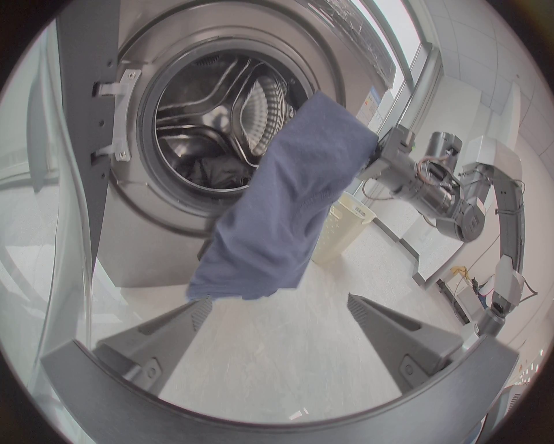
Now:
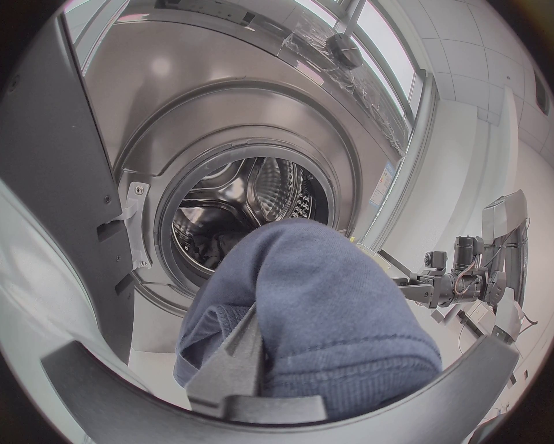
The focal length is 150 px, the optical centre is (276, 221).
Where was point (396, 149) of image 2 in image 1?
[381, 76]
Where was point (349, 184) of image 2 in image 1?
[332, 95]
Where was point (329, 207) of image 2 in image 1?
hidden
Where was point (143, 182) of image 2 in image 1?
[136, 69]
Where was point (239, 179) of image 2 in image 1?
[224, 108]
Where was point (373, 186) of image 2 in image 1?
[357, 106]
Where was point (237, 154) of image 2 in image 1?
[222, 44]
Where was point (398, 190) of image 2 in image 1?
hidden
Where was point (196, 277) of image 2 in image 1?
[176, 184]
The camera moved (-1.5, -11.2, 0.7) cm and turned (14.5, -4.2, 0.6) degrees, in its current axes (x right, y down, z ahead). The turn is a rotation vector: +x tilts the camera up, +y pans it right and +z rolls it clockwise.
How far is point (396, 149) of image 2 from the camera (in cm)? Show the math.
Same point in image 1: (381, 76)
Lens distortion: too large to triangulate
Estimated depth ≈ 26.4 cm
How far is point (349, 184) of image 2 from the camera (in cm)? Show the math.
Same point in image 1: (332, 95)
Lens distortion: too large to triangulate
Estimated depth ≈ 26.5 cm
